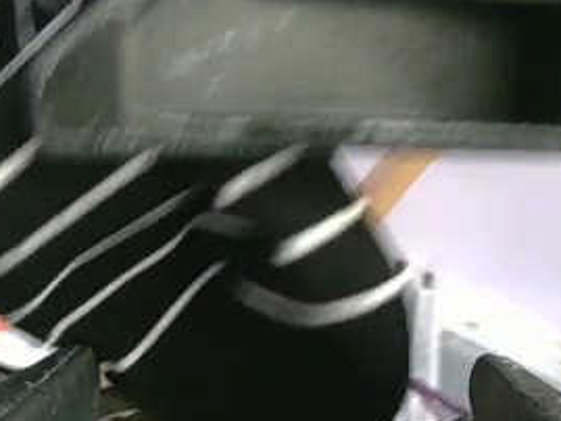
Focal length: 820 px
Query: Estimate the distance from the camera to the point at <113, 288>. Give it in inches.
Result: 5.3
Query: The point at <172, 149> is how far from the camera? Give it in inches.
Result: 4.7
Query: Please give distance of the point at <113, 288> from the point at <180, 55>. Give it in inches.
Result: 1.7
Query: How far does the point at <174, 215> lie from the point of view of this shot? Give it in inches.
Result: 5.1
Query: How far away from the viewer does the point at <180, 55> sit? Give it in inches.
Result: 4.5
Query: Need to know the nearer one: the point at <559, 374> or the point at <368, 392>.
Result: point at <368, 392>
Query: How far apart are the point at <368, 392> and the point at <172, 149> in real space, point to point? Give it in inches.
Result: 2.4
